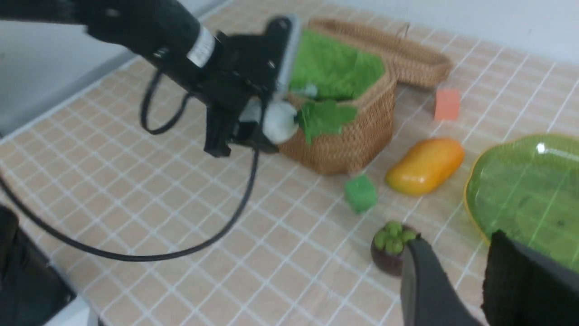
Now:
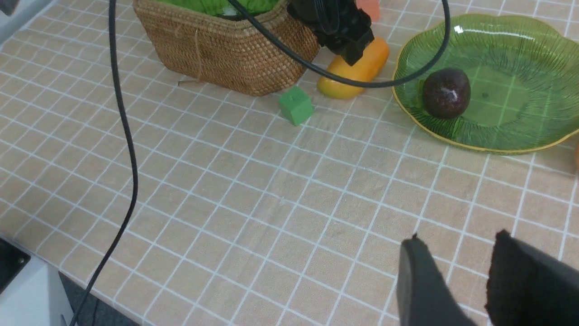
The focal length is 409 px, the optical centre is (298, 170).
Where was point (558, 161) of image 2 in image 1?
out of view
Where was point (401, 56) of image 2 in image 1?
[477, 164]
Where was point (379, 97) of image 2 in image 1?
[447, 202]
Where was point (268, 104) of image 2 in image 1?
[332, 185]
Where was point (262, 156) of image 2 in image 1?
[318, 239]
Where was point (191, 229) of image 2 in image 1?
[234, 303]
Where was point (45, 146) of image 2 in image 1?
[115, 185]
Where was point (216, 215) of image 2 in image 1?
[261, 294]
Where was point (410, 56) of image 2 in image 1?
[486, 166]
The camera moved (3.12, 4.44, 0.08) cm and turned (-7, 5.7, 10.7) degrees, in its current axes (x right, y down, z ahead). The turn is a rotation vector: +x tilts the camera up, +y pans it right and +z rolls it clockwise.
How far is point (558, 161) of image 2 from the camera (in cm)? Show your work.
Match in image 1: out of view, so can't triangulate
Depth by eye ~ 48.9 cm
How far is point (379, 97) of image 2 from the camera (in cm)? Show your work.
Match in image 1: (447, 202)
Lens distortion: small
Corrected for the turn = (447, 202) rotated by (7, -5.7, -10.7) degrees = (401, 128)
Parallax in y = 128 - 97 = 31 px
Pixels from centre = 128 - 170 = -42 px
Depth = (focal length * move down - pixels from centre * move ahead) / parallax = (409 * 4.44 - (-42) * 0.08) / 31 = (1815.96 - (-3.36)) / 31 = 1819.32 / 31 = 58.7 cm
